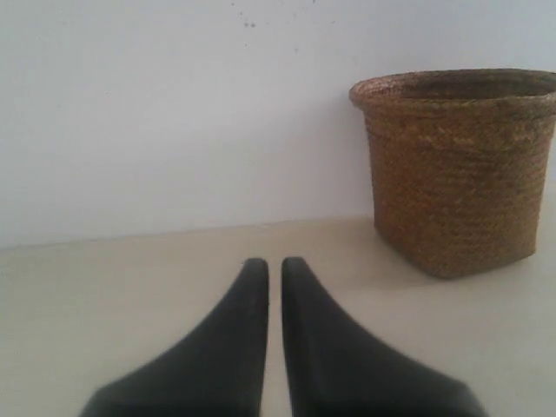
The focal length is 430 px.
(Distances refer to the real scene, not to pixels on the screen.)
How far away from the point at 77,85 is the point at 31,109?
76 mm

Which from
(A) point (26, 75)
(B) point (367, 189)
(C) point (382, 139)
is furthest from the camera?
(B) point (367, 189)

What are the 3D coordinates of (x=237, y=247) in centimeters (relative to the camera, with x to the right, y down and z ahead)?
(-5.8, 8.7, 64.1)

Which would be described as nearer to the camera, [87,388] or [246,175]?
[87,388]

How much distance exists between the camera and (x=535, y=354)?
16.16 inches

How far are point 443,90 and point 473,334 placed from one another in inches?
14.69

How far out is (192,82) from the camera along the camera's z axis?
628 millimetres

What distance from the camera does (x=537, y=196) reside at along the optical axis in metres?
0.521

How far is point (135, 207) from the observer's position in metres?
0.683

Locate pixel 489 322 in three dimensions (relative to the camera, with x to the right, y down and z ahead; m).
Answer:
(0.226, 0.141, 0.457)

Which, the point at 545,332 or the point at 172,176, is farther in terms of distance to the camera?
the point at 172,176

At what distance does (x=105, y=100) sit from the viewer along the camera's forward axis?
62.4cm

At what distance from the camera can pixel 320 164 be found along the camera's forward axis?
0.690 meters

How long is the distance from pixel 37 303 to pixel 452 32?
2.239ft

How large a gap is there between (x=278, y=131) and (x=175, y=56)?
0.185 metres

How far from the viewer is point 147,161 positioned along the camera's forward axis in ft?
2.162

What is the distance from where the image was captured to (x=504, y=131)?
1.467 feet

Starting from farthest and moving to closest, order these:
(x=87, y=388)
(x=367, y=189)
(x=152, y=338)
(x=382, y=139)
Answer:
(x=367, y=189), (x=382, y=139), (x=152, y=338), (x=87, y=388)

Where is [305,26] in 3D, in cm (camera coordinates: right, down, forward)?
(4.2, -23.5, 62.0)

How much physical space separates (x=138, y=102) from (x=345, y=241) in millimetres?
368

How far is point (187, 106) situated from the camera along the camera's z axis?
63.8cm

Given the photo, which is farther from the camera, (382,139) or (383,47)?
(383,47)

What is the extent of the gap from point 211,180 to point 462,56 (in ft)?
1.419
